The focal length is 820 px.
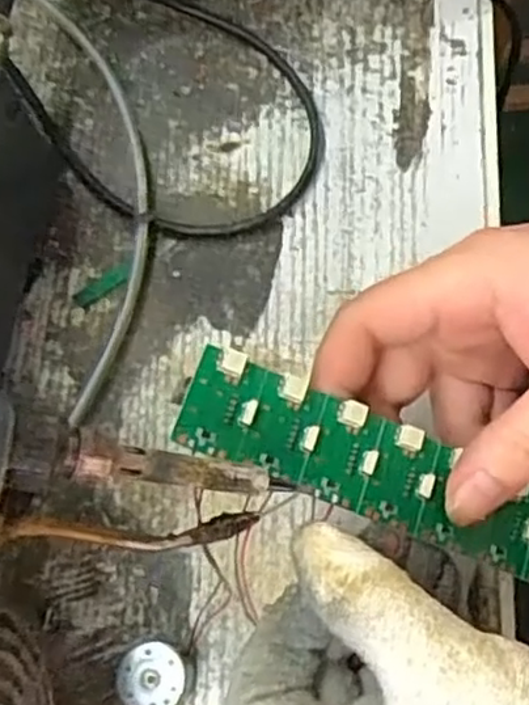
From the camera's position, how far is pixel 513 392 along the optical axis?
0.283 m

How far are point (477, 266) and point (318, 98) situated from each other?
147 millimetres

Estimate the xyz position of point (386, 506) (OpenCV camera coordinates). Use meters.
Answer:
(0.037, 0.046, 0.245)

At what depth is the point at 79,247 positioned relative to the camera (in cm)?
34.4

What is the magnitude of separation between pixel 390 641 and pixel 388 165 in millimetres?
205

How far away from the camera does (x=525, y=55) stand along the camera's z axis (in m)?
1.047

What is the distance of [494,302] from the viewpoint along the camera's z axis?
0.776ft

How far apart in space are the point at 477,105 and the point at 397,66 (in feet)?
0.127

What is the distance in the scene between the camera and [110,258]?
342 millimetres

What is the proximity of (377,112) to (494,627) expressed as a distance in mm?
211

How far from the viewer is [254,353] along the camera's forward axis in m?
0.322

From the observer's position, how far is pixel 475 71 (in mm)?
349

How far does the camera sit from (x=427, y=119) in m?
0.346

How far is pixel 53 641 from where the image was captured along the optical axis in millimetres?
294

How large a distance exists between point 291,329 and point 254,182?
0.067 metres

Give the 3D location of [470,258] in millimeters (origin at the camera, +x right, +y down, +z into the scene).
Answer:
(61, -28, 240)

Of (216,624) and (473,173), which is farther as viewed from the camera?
(473,173)

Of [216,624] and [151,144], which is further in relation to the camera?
[151,144]

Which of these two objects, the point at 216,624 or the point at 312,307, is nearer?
the point at 216,624

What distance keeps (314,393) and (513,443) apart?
6.0cm

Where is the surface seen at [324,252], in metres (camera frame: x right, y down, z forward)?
(0.024, -0.040, 0.332)
